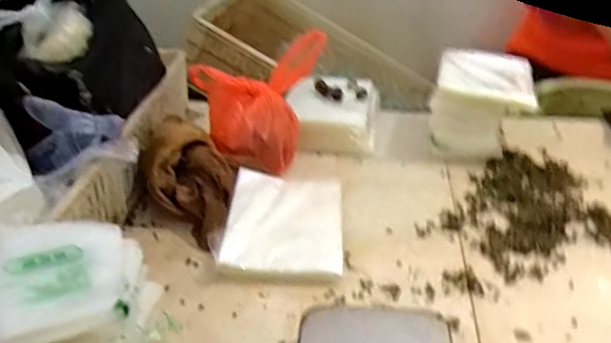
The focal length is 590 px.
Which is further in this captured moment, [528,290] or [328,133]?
[328,133]

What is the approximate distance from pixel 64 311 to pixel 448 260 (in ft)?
1.521

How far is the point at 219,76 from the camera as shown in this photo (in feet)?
2.945

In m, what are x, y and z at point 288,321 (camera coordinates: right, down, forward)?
(-0.018, 0.167, 0.656)

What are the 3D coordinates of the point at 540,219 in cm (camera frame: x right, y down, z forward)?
(32.1, 6.6, 80.9)

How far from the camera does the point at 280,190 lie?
831 millimetres

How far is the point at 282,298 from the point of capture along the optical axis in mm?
686

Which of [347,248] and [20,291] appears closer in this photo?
[20,291]

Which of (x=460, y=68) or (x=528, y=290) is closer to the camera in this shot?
(x=528, y=290)

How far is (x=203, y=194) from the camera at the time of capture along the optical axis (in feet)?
2.534

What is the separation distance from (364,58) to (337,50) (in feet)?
0.297

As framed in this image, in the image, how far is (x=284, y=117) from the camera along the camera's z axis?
3.059ft

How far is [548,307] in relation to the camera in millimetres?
680

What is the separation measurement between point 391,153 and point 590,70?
66.5cm

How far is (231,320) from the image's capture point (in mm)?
660

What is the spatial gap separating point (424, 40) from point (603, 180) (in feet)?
3.621

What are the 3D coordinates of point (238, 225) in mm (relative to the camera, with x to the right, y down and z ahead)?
(-85, 70, 753)

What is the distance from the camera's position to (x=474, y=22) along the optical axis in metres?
1.955

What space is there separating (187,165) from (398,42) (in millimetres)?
1256

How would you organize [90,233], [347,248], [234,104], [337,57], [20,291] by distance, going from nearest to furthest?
[20,291] < [90,233] < [347,248] < [234,104] < [337,57]

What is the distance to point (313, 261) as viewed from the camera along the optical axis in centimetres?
72.0

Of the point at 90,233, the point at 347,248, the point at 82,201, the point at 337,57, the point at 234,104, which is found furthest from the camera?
the point at 337,57

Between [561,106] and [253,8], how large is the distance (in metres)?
0.816
